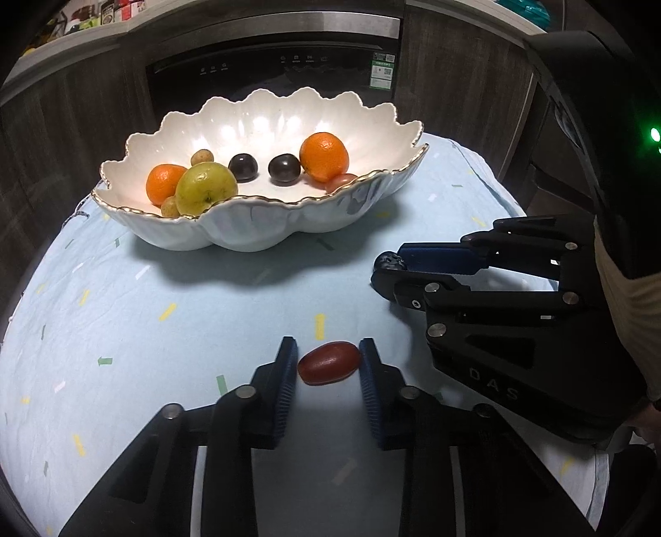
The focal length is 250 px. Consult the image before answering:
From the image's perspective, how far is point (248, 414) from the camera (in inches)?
2.62

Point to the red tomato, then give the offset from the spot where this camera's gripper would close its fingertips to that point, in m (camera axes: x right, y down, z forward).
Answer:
(329, 362), offset (0.001, 0.002, -0.019)

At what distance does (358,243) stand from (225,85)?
530mm

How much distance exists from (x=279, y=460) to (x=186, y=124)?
1.095ft

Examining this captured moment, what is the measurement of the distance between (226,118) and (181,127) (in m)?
0.06

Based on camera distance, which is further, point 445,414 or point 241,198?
point 241,198

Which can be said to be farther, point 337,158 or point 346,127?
point 346,127

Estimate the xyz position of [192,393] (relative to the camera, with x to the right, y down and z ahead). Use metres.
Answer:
(-0.069, 0.057, 0.107)

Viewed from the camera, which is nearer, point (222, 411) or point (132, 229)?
point (222, 411)

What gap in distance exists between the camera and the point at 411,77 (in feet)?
1.22

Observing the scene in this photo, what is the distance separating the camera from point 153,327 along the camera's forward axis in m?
0.13

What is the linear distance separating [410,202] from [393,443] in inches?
7.85

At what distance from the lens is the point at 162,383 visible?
0.11 meters

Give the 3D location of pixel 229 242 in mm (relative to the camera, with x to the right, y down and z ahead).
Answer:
(-50, -20, 123)

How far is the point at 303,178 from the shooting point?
21.8 centimetres

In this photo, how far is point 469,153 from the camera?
11.26 inches

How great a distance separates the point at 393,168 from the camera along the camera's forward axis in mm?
176

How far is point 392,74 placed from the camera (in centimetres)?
37.3
